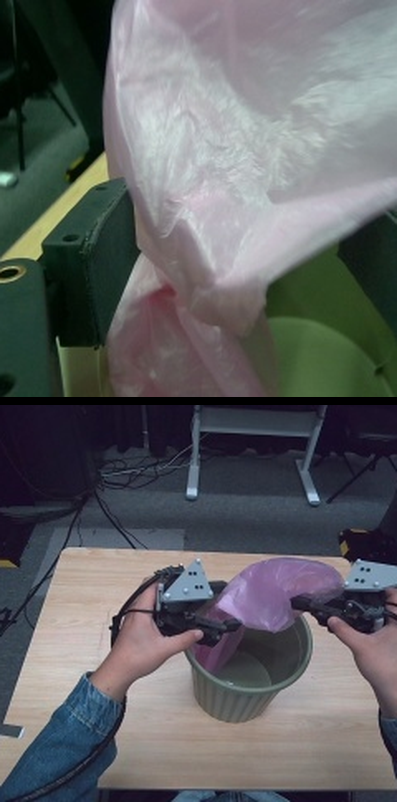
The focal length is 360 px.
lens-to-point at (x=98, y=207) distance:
9.0cm
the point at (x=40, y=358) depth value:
5.2cm
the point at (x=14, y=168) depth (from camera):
186.2cm
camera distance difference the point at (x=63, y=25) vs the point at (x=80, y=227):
120.7cm
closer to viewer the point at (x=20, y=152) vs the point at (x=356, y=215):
the point at (x=356, y=215)
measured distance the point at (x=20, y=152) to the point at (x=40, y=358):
202.3cm
